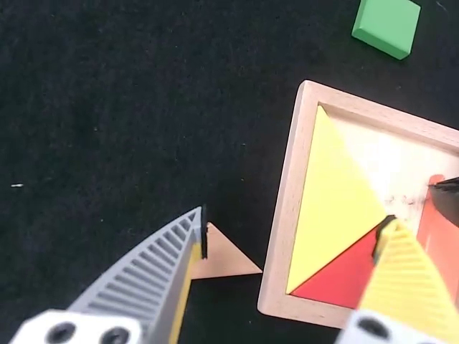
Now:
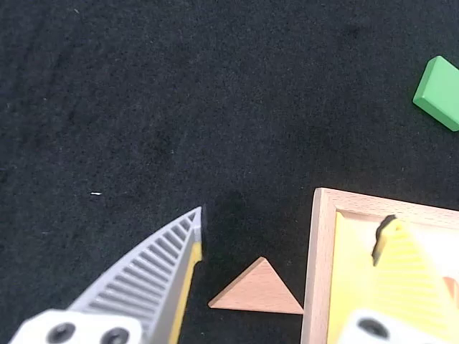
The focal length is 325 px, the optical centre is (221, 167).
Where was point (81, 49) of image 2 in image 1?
out of view
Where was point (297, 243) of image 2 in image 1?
[244, 201]
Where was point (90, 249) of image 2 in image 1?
[17, 243]
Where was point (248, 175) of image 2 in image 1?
[181, 139]
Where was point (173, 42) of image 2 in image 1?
[75, 10]
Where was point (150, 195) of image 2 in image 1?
[75, 176]
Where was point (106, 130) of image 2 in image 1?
[15, 115]
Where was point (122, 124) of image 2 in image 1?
[32, 106]
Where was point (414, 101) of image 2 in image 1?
[353, 34]
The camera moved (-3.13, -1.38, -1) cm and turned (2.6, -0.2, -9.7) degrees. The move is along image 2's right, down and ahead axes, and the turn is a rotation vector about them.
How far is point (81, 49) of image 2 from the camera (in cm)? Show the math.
Same point in image 1: out of view, so can't triangulate
Depth ≈ 16.1 cm
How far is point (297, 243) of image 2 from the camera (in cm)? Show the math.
Same point in image 1: (244, 201)
Lens distortion: small
With the camera's turn undone = (244, 201) rotated by (-2.6, 0.2, 9.7) degrees = (238, 219)
Parallax in x = 238 - 297 = -59 px
Pixels from centre = 238 - 221 = 17 px
Depth = (focal length × move right - pixels from centre × move ahead) / parallax = (325 × (-3.13) - 17 × (-1)) / (-59) = (-1017.25 - (-17)) / (-59) = -1000.25 / (-59) = 17.0 cm
